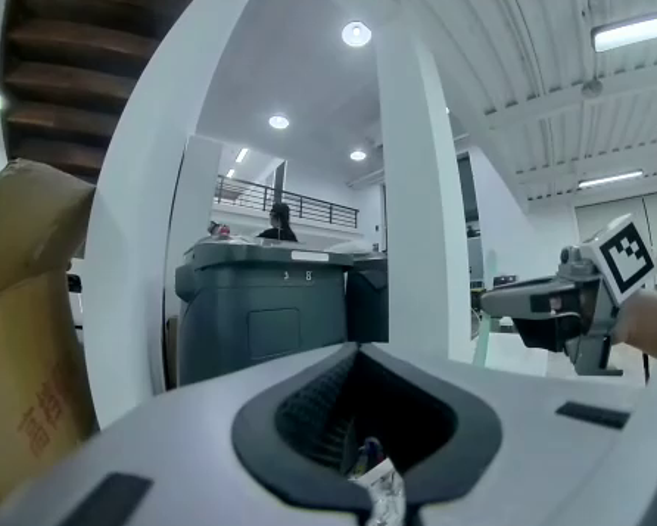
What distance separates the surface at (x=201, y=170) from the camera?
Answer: 1.426 metres
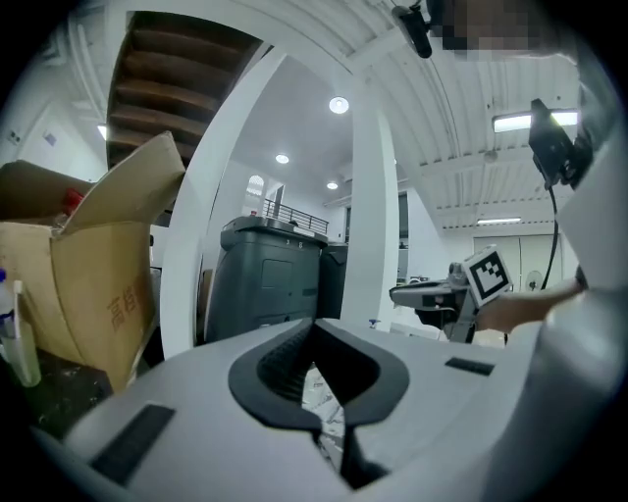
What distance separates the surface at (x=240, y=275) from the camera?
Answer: 0.587 metres
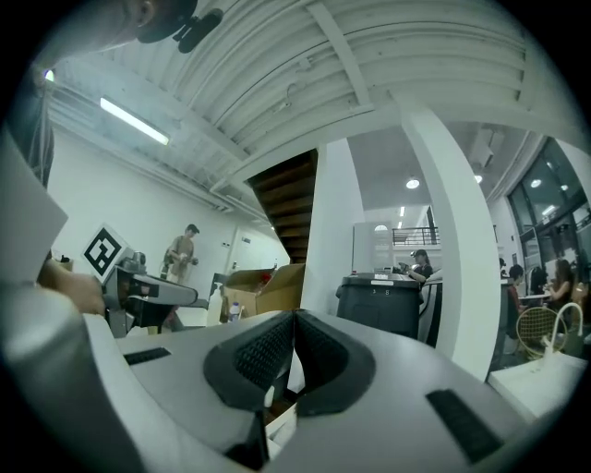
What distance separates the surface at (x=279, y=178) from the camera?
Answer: 2.039 metres
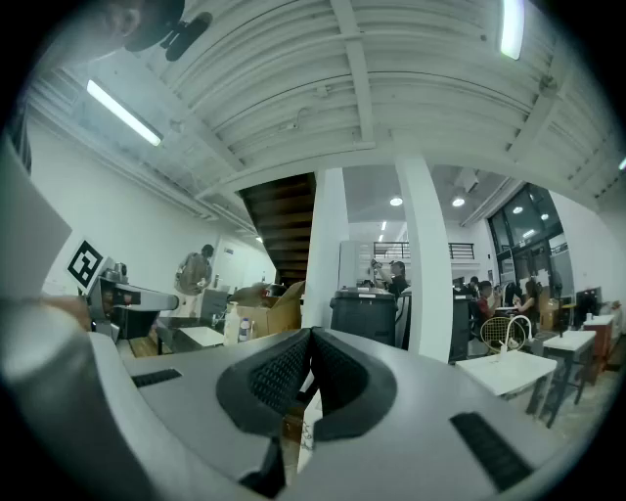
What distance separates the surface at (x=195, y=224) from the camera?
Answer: 2.573 metres
